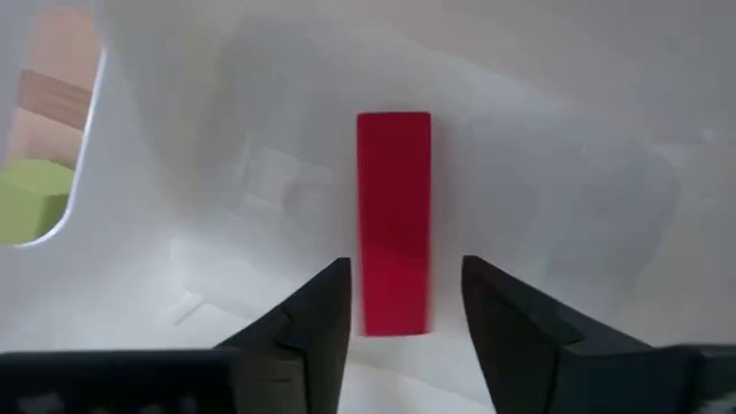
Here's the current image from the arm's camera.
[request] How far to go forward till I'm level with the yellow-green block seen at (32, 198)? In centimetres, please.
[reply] That'd be 2.5 cm.
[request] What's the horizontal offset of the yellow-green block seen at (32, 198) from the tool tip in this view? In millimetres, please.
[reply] 130 mm left, approximately.
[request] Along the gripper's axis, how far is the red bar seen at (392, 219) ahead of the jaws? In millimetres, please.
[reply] Around 23 mm forward.
